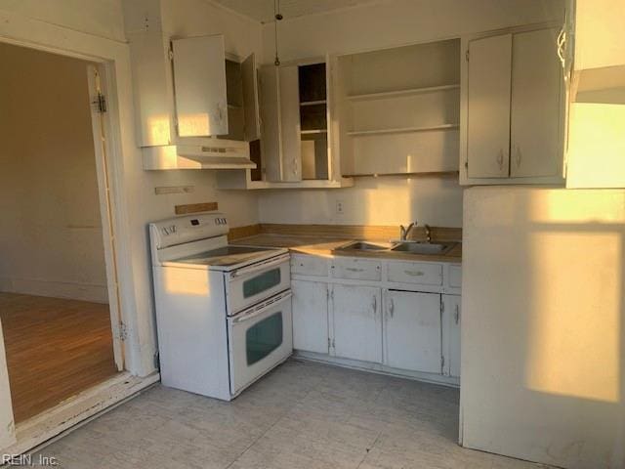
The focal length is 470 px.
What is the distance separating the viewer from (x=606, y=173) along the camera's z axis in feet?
6.72

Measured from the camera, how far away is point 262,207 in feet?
14.3

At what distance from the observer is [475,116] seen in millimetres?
3090

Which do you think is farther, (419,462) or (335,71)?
(335,71)

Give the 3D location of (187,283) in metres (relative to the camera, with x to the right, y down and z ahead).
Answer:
(-0.80, 0.32, 2.98)

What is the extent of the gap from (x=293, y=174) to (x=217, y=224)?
28.4 inches

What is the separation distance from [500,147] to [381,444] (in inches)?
77.8

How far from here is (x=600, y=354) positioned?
2072 mm

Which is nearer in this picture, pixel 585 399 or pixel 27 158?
pixel 585 399

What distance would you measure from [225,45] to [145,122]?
2.92ft

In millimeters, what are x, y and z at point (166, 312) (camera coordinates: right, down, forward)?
(-975, 519, 3111)

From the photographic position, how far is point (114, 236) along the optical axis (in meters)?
3.06

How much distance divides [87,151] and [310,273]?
300cm

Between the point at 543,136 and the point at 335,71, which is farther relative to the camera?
the point at 335,71

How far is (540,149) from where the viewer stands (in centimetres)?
295

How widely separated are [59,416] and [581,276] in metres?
2.85

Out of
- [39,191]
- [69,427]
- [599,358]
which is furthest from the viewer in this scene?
[39,191]

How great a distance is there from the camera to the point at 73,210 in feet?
16.6

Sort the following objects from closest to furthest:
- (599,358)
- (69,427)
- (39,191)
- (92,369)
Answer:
(599,358) → (69,427) → (92,369) → (39,191)

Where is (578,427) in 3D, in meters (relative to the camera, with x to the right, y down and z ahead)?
(1.22, 0.89, 2.14)

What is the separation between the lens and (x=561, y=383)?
2.15 m

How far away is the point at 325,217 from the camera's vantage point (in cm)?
405

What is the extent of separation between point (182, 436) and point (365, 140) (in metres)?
2.53
